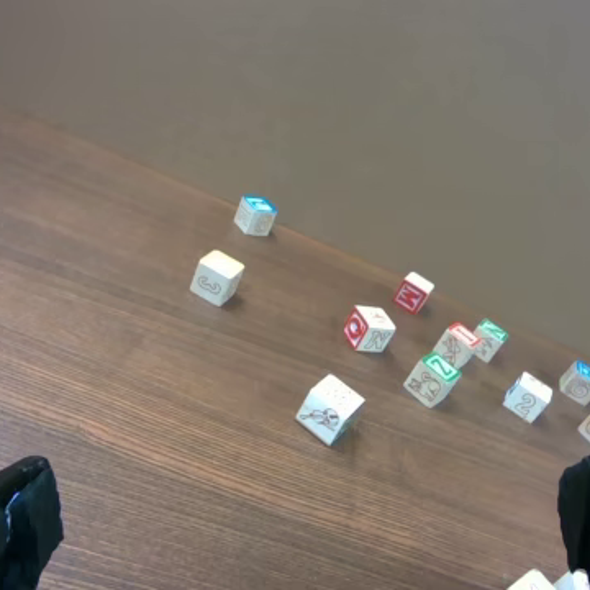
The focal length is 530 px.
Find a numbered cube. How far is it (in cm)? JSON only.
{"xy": [330, 408], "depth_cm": 34.4}
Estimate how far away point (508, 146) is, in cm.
55.8
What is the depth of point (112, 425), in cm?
29.4
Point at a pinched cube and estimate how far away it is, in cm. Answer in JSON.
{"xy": [371, 326], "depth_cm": 45.1}
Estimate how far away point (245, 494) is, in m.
0.294
